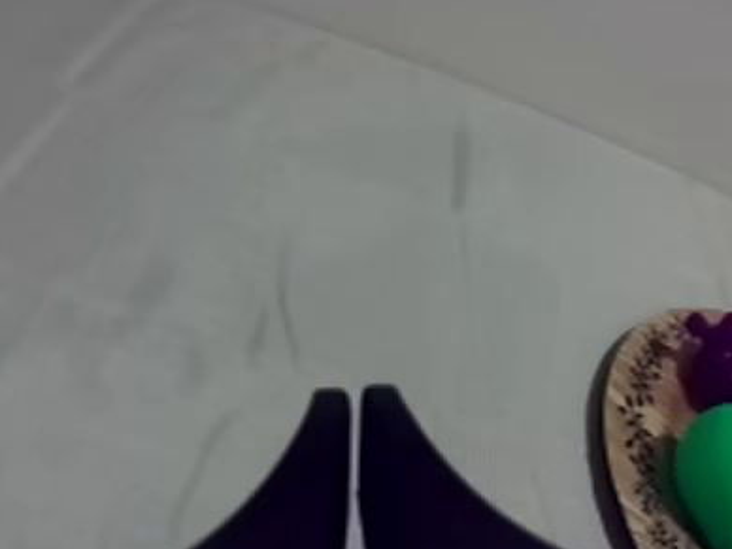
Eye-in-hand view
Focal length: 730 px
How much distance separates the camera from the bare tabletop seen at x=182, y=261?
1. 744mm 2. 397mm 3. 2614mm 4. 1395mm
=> 2
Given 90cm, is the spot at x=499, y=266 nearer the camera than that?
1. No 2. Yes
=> 2
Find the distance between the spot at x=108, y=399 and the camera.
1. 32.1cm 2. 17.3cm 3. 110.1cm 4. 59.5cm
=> 1
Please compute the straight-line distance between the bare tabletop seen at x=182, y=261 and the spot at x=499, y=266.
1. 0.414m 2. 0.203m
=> 2
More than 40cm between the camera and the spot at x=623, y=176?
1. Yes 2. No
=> 1
